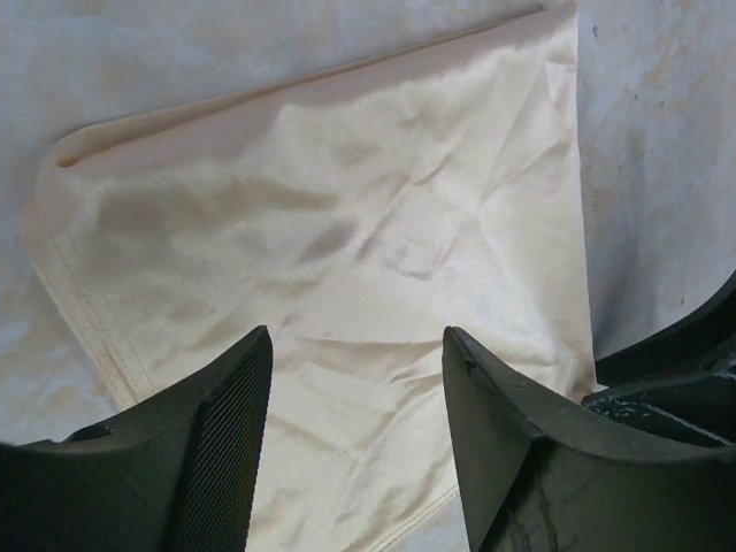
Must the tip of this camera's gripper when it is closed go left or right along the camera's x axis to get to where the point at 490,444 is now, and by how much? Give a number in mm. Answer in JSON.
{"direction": "right", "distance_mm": 26}

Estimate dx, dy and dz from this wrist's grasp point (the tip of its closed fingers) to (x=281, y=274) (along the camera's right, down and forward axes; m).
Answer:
(-0.032, -0.020, 0.052)

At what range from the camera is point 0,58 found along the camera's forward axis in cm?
13.6

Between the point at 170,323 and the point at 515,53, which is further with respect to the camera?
the point at 515,53

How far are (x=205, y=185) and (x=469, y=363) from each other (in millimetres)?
115

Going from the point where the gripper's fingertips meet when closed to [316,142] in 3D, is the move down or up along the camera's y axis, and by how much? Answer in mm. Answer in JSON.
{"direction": "up", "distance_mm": 71}

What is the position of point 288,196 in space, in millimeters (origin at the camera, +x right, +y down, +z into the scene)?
(-31, -31, 194)

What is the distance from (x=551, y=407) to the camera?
3.47 inches

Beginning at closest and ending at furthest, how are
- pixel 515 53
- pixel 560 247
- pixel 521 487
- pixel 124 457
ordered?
pixel 124 457 < pixel 521 487 < pixel 515 53 < pixel 560 247

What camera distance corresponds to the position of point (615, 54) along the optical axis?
0.906 feet

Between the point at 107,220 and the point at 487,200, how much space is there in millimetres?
169

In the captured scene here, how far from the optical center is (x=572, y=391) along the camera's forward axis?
12.84 inches

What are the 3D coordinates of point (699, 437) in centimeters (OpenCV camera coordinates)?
(18.3, 8.9, 27.5)

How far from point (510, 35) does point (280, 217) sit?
0.426ft

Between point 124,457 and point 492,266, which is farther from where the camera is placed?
point 492,266

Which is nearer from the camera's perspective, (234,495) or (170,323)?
(234,495)

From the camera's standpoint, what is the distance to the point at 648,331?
37.7 centimetres

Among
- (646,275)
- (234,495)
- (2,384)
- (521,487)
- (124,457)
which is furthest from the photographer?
(646,275)

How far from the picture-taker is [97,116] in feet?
0.50

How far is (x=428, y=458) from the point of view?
0.915 feet

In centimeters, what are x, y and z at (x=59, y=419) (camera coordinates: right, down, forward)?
(-10.7, 5.0, 16.9)

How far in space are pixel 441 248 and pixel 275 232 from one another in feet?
0.28

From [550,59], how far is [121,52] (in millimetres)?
186

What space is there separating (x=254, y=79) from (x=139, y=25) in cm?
4.0

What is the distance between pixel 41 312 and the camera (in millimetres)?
158

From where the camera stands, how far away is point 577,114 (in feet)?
0.89

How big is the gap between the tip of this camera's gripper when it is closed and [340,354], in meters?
0.08
